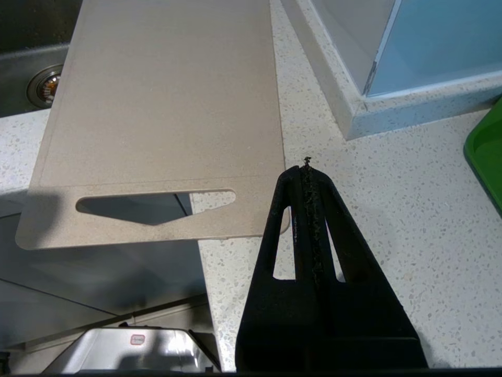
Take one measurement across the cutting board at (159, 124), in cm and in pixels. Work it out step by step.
Real size ≈ 25.6 cm
Edges: (47, 124), (280, 124)
Apparent size = 280 - 47 = 233 px
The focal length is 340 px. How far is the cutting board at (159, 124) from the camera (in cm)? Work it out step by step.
Distance from the camera = focal length * real size / apparent size = 340 * 25.6 / 233 = 37.4 cm
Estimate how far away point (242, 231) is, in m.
0.316
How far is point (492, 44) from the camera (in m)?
0.316
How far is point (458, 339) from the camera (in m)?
0.274
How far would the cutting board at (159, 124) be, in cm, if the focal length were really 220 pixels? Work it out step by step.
Distance from the camera = focal length * real size / apparent size = 220 * 25.6 / 233 = 24.2 cm
